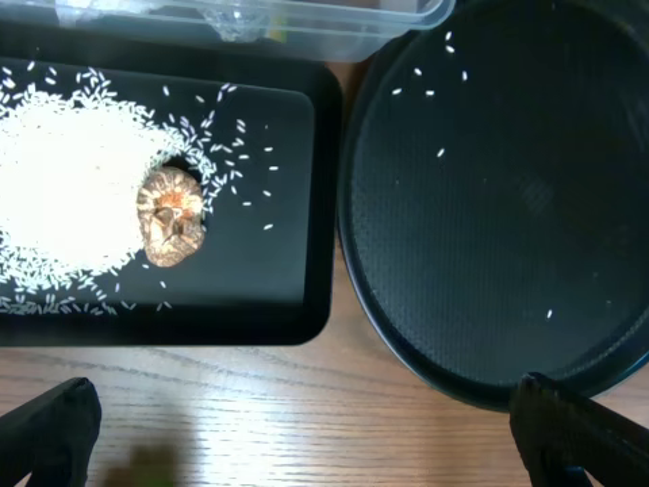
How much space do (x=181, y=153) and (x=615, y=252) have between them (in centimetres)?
37.9

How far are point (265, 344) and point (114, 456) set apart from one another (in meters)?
0.137

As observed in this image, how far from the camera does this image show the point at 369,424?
0.357 meters

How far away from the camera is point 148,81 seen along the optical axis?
289 mm

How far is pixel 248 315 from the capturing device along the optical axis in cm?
32.3

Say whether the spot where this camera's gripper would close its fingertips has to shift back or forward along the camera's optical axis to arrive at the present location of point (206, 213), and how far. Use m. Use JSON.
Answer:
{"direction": "forward", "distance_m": 0.212}

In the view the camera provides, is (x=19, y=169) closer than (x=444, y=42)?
Yes

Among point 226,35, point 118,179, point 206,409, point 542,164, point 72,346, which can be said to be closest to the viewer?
point 226,35

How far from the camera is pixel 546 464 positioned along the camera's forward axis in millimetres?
86

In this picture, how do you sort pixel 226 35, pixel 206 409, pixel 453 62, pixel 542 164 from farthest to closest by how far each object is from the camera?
pixel 542 164
pixel 453 62
pixel 206 409
pixel 226 35

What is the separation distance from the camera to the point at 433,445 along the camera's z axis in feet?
1.224

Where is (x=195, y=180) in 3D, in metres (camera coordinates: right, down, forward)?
(-0.086, -0.042, 0.289)

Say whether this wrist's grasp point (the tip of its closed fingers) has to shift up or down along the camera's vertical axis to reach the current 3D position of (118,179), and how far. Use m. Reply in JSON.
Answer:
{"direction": "up", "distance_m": 0.077}

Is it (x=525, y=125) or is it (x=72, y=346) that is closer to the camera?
(x=72, y=346)

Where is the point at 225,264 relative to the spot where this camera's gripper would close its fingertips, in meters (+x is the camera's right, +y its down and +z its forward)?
(-0.067, -0.019, 0.219)

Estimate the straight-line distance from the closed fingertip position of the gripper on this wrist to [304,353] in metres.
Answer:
0.248

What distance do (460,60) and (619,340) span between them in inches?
11.47

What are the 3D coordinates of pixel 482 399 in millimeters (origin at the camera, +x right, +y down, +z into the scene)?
(131, 131, 371)

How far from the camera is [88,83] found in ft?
0.918

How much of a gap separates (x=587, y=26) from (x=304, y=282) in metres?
0.317

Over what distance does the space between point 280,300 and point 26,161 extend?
194 millimetres

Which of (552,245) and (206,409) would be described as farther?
(552,245)

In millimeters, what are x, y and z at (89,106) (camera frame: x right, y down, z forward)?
(-155, -90, 281)

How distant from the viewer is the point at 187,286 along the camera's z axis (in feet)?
1.013

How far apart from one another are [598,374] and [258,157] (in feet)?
1.168

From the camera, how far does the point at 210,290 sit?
31.4cm

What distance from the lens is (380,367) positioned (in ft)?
1.164
